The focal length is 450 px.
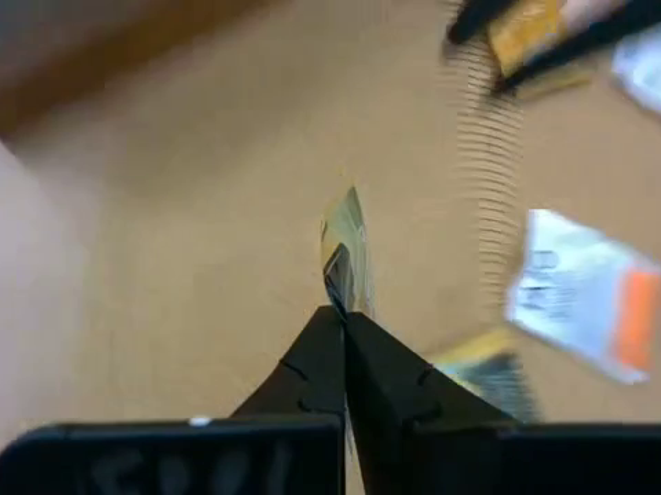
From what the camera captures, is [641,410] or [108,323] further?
[641,410]

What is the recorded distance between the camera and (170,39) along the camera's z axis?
0.187 meters

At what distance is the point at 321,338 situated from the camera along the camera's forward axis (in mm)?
88

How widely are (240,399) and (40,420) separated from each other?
0.071 meters

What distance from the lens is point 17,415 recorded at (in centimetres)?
15.0

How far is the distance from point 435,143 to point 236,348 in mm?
145

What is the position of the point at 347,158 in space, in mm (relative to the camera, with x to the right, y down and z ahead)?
(8, -43, 218)

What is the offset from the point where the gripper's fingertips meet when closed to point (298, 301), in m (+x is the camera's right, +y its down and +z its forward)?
(-0.018, 0.003, 0.082)

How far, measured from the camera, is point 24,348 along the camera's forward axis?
0.511 feet

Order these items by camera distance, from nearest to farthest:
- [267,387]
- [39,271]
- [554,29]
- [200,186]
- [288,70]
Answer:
1. [267,387]
2. [39,271]
3. [200,186]
4. [288,70]
5. [554,29]

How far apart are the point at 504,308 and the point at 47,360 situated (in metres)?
0.202

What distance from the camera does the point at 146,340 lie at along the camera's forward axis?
0.556 feet

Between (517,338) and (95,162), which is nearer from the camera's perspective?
(95,162)

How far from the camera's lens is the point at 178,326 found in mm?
174

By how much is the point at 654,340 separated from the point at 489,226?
11.4 centimetres

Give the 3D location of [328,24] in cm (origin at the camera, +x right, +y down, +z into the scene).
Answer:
(-0.1, -11.8, 23.5)

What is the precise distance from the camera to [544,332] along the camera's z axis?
227 millimetres

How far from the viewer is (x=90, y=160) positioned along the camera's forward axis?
0.179 meters

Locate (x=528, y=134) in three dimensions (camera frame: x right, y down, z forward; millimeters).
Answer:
(111, -64, 258)

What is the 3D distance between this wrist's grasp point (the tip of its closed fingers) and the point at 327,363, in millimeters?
34

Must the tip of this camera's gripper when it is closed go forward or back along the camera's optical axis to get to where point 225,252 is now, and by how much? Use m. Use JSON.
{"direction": "forward", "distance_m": 0.078}

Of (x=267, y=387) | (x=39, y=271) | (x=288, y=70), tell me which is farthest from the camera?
(x=288, y=70)

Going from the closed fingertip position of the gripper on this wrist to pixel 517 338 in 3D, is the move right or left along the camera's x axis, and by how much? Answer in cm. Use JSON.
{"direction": "right", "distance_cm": 8.7}

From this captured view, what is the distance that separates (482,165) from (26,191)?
8.46 inches

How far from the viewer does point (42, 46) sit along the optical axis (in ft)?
0.476

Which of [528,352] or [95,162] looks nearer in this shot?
[95,162]

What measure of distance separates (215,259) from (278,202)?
0.039 m
